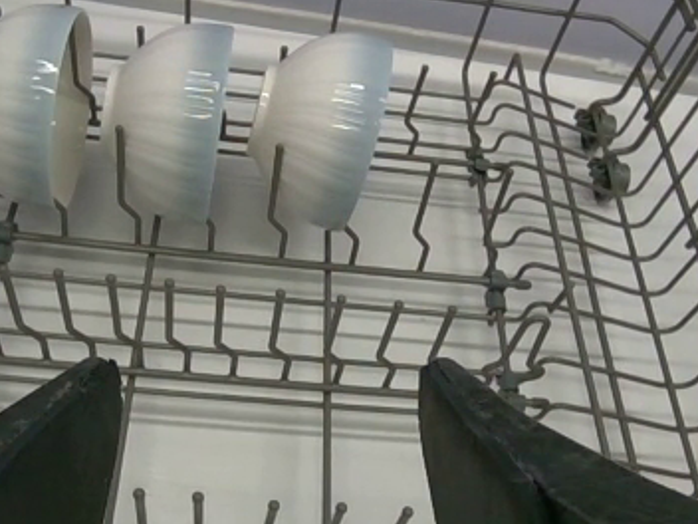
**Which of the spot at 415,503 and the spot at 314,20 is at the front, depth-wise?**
The spot at 415,503.

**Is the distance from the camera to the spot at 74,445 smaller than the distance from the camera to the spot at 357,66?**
Yes.

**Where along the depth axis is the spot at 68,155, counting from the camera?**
0.431 m.

